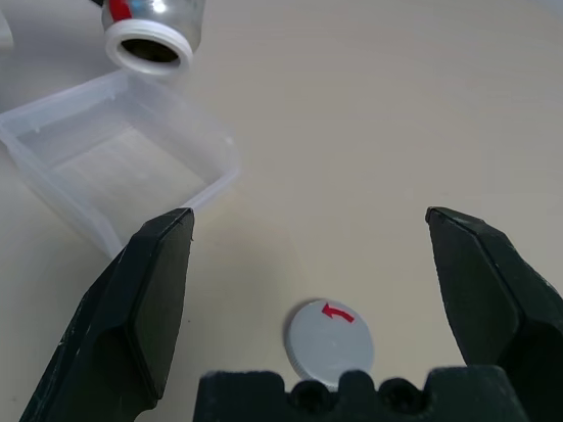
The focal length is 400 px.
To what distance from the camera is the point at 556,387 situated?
7.3cm

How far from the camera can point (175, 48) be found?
219 mm

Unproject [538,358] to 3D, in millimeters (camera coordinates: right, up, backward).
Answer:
(49, -28, -77)

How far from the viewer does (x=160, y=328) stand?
0.094m

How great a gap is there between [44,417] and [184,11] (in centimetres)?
21.0

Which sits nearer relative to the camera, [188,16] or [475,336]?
[475,336]

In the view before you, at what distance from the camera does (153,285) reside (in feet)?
0.296

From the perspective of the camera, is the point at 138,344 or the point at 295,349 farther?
the point at 295,349

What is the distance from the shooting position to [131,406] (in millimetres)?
83

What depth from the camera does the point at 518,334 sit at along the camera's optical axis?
7.7cm

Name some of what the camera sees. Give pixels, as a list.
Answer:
- loose grey cap (330,340)
- box (121,163)

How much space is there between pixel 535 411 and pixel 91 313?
0.088 metres

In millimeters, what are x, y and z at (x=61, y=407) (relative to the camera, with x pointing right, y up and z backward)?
(-34, -31, -63)

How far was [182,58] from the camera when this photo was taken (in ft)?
0.748

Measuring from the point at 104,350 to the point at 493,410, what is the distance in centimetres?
6.5

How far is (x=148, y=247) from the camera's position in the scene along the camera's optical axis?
9.7cm

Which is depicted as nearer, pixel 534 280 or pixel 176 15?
pixel 534 280
